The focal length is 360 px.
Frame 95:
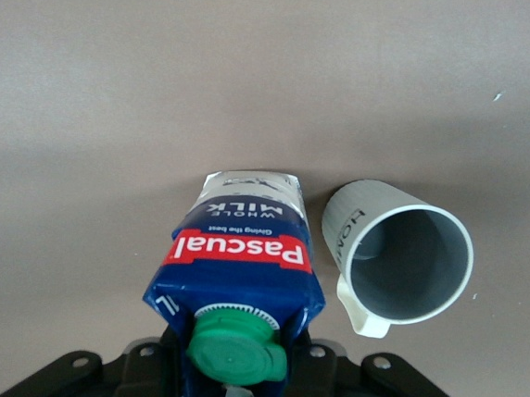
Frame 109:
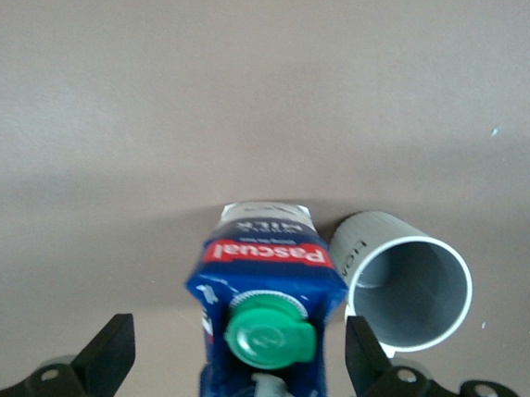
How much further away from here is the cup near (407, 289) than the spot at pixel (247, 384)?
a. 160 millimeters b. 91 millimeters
a.
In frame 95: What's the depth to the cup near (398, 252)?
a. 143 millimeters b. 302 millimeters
b.
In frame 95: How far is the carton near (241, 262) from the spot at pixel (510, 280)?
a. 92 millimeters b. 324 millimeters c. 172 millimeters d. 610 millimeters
b.
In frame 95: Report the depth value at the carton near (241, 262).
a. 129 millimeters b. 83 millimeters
a.
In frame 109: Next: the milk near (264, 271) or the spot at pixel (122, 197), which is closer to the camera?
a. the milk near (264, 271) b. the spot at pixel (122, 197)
a.
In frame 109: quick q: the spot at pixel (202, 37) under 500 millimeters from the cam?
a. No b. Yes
b.
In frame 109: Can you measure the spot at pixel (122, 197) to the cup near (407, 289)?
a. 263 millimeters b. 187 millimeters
a.
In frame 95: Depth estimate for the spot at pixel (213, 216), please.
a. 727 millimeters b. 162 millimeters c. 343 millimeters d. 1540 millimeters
b.
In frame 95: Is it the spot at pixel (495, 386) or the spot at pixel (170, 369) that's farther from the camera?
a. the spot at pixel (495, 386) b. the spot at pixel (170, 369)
a.
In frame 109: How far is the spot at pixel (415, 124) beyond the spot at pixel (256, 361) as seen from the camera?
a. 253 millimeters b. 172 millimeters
b.
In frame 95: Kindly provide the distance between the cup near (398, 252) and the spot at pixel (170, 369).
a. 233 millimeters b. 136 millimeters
a.
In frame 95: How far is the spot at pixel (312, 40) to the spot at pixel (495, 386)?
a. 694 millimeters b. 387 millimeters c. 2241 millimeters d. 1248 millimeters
b.
